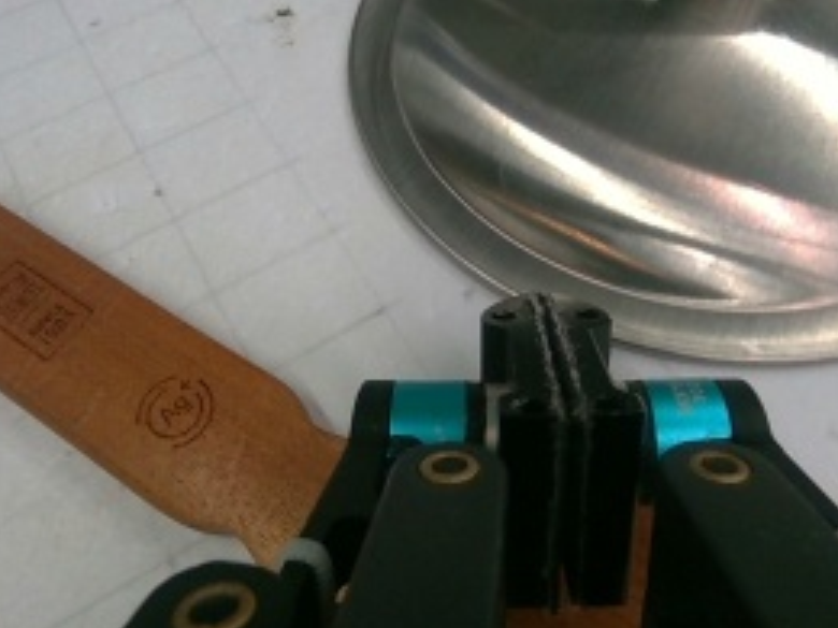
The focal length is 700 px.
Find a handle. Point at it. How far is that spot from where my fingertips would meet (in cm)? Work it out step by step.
Where the fingertips would meet: at (522, 384), depth ≈ 11.2 cm
Handle: at (169, 410), depth ≈ 10.8 cm
Ahead = object depth - fingertip depth = 10.8 - 11.2 = -0.4 cm
Right of the fingertips ≈ -5.5 cm
Down from the fingertips ≈ 0.4 cm
Distance = sqrt(ahead^2 + right^2 + down^2) = sqrt((-0.4)^2 + (-5.5)^2 + 0.4^2) = 5.5 cm
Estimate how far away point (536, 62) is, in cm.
14.0
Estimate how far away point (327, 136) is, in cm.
14.0
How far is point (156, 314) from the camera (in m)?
0.115
